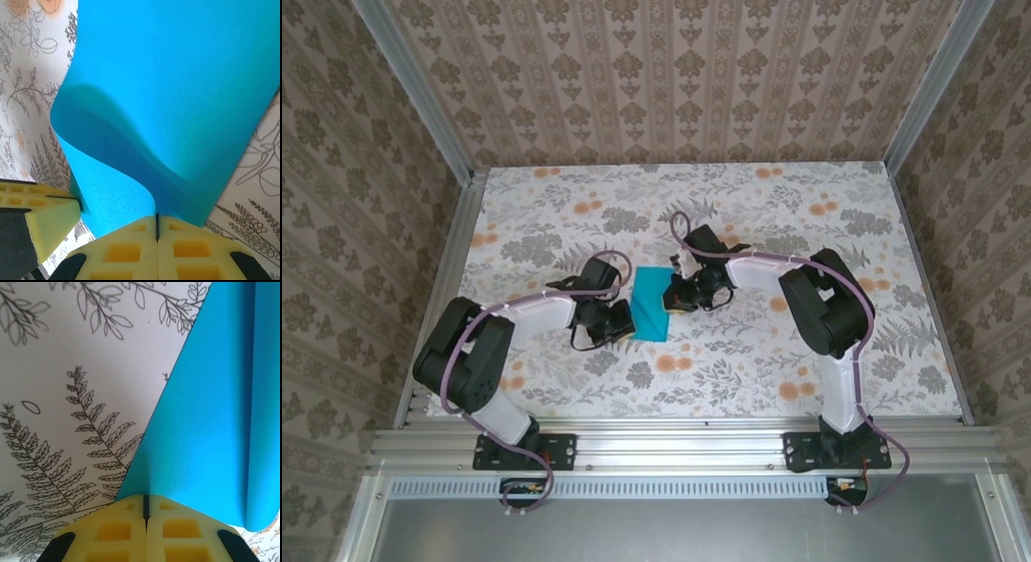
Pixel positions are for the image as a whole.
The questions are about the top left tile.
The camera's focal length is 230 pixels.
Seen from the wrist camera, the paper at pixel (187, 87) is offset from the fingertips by 1.1 centimeters right.
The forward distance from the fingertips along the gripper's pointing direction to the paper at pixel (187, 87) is 1.0 centimeters.
